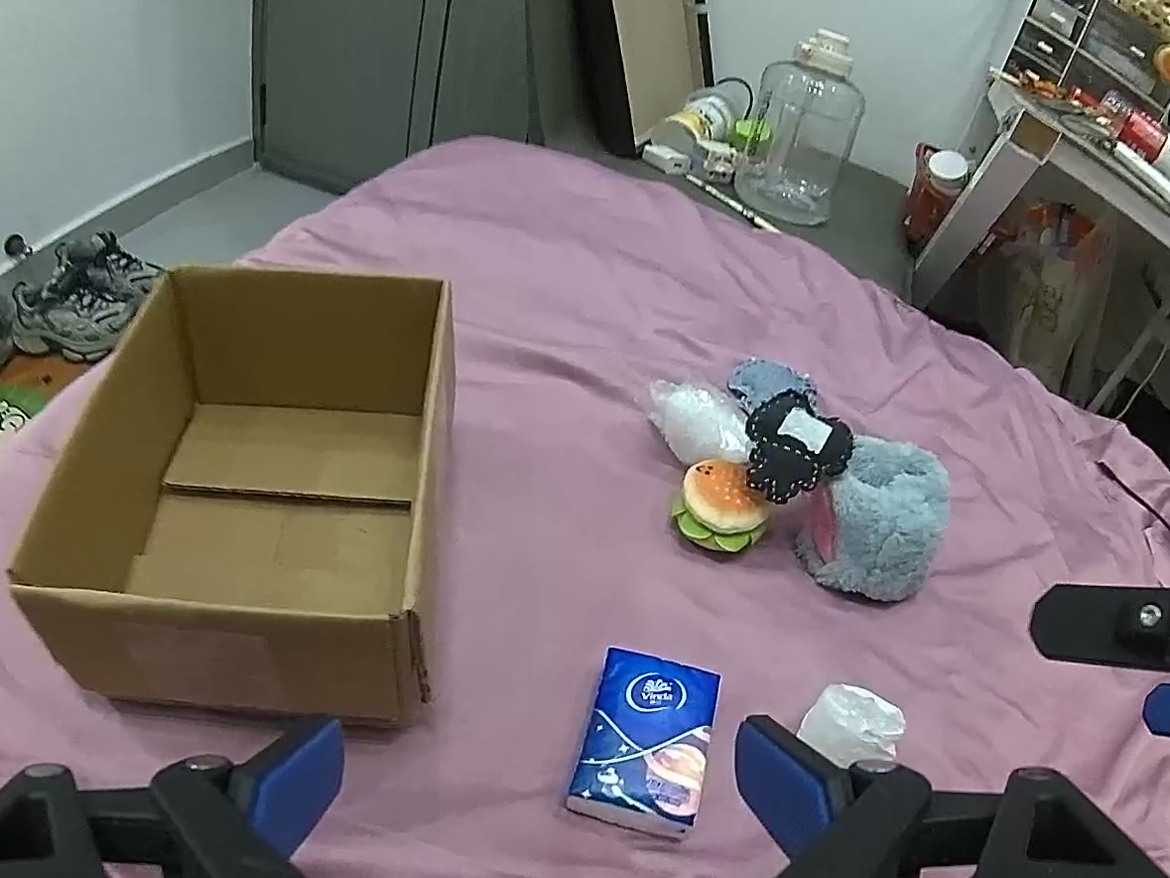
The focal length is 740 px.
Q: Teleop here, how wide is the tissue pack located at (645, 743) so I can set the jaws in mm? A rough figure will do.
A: It measures about 51 millimetres.
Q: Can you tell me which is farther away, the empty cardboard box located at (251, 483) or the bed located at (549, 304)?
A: The bed, I'd say.
